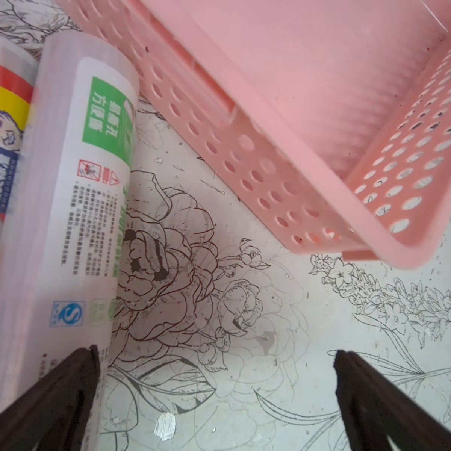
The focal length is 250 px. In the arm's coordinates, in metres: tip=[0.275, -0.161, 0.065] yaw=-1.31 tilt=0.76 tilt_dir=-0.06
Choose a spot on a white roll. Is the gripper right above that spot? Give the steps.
White roll: pixel (47, 315)
Where the gripper would land: (190, 337)
Offset right in the image ~ -0.062 m
Offset up in the image ~ 0.017 m
Image right, in the arm's axes = (cos(yaw), sin(yaw)) = (cos(-1.31), sin(-1.31)) = (0.258, -0.966)
Image up, in the arm's axes = (-sin(yaw), cos(yaw)) = (0.966, 0.258)
Move = offset right * image right + offset up * image up = -0.062 * (0.258, -0.966) + 0.017 * (0.966, 0.258) = (0.000, 0.064) m
New position = tip + move = (0.275, -0.161) + (0.000, 0.064) = (0.275, -0.097) m
Distance to move = sqrt(0.000**2 + 0.064**2) = 0.064 m
Lined up (within 0.02 m)? 0.064 >= 0.02, so no
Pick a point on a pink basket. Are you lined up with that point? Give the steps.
Pink basket: pixel (335, 102)
Where the gripper would land: (190, 337)
Offset right in the image ~ 0.114 m
Offset up in the image ~ 0.163 m
Image right, in the arm's axes = (cos(yaw), sin(yaw)) = (cos(-1.31), sin(-1.31)) = (0.258, -0.966)
Image up, in the arm's axes = (-sin(yaw), cos(yaw)) = (0.966, 0.258)
Move = offset right * image right + offset up * image up = 0.114 * (0.258, -0.966) + 0.163 * (0.966, 0.258) = (0.187, -0.068) m
New position = tip + move = (0.275, -0.161) + (0.187, -0.068) = (0.462, -0.229) m
Distance to move = sqrt(0.187**2 + (-0.068)**2) = 0.199 m
Lined up (within 0.02 m)? 0.199 >= 0.02, so no
